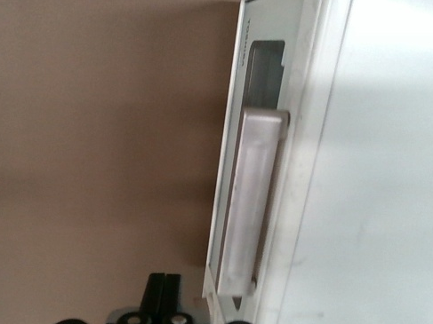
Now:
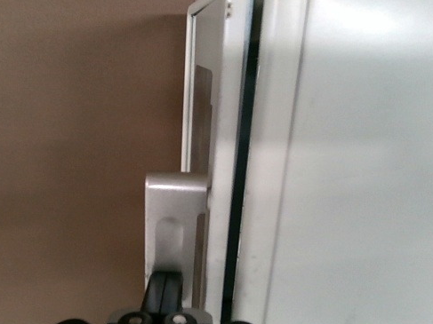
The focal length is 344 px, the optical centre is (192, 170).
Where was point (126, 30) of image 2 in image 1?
[187, 11]
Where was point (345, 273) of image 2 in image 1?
[362, 187]
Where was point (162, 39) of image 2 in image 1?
[215, 21]
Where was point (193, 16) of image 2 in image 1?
[246, 2]
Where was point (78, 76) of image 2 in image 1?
[144, 47]
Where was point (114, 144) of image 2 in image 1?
[167, 107]
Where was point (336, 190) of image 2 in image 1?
[360, 122]
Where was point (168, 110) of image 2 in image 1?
[214, 82]
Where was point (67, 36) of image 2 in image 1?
[138, 13]
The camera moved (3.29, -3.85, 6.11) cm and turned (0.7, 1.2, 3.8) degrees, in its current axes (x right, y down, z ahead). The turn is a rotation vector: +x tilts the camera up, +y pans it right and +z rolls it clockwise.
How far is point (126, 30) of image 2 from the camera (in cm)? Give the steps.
Same point in image 1: (187, 11)
Lens distortion: small
With the camera's turn undone = (187, 11) rotated by (-0.7, -1.2, -3.8) degrees = (170, 17)
Shift in x = 170 - 126 = 44 px
Pixels from centre = 170 - 192 = -22 px
Depth = (focal length · move right - pixels from centre · move ahead) / shift = (344 · 3.29 - (-22) · 6.11) / 44 = (1131.76 - (-134.42)) / 44 = 1266.18 / 44 = 28.8 cm
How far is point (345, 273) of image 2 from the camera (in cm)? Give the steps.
Same point in image 1: (362, 187)
Lens distortion: small
With the camera's turn undone = (362, 187) rotated by (-0.7, -1.2, -3.8) degrees = (354, 180)
Shift in y = 180 - 273 = -93 px
Pixels from centre = 180 - 170 = 10 px
Depth = (focal length · move down - pixels from centre · move ahead) / shift = (344 · (-3.85) - 10 · 6.11) / (-93) = (-1324.4 - 61.1) / (-93) = -1385.5 / (-93) = 14.9 cm
